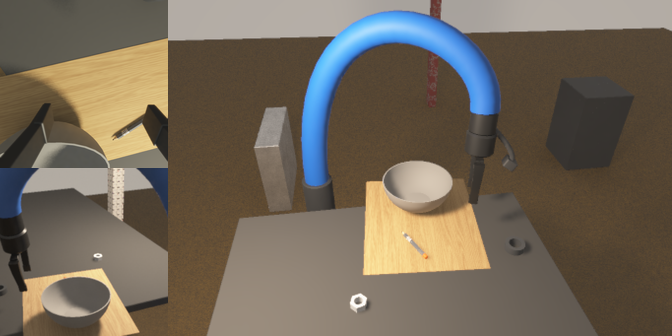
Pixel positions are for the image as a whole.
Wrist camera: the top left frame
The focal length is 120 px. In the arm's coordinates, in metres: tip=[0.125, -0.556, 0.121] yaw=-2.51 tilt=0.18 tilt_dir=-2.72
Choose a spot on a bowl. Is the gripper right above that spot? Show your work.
Bowl: pixel (66, 151)
Spot straight below the gripper: (83, 71)
Error right in the picture ≈ -0.041 m
Error up in the picture ≈ -0.195 m
Picture right, in the arm's axes = (cos(yaw), sin(yaw)) = (cos(-2.51), sin(-2.51)) = (-0.807, -0.590)
Picture up, in the arm's axes = (-sin(yaw), cos(yaw)) = (0.590, -0.807)
Move = error right × picture right + error up × picture up = -0.041 × (-0.807, -0.590) + (-0.195) × (0.590, -0.807) = (-0.082, 0.182) m
New position = tip + move = (0.125, -0.556) + (-0.082, 0.182) = (0.043, -0.374) m
Distance to move = √((-0.082)² + 0.182²) = 0.200 m
Lined up (within 0.02 m)? 0.200 ≥ 0.02, so no
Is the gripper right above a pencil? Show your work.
Pencil: pixel (129, 129)
Spot straight below the gripper: (83, 71)
Error right in the picture ≈ 0.101 m
Error up in the picture ≈ -0.145 m
Picture right, in the arm's axes = (cos(yaw), sin(yaw)) = (cos(-2.51), sin(-2.51)) = (-0.807, -0.590)
Picture up, in the arm's axes = (-sin(yaw), cos(yaw)) = (0.590, -0.807)
Move = error right × picture right + error up × picture up = 0.101 × (-0.807, -0.590) + (-0.145) × (0.590, -0.807) = (-0.167, 0.057) m
New position = tip + move = (0.125, -0.556) + (-0.167, 0.057) = (-0.042, -0.499) m
Distance to move = √((-0.167)² + 0.057²) = 0.176 m
Lined up (within 0.02 m)? 0.176 ≥ 0.02, so no
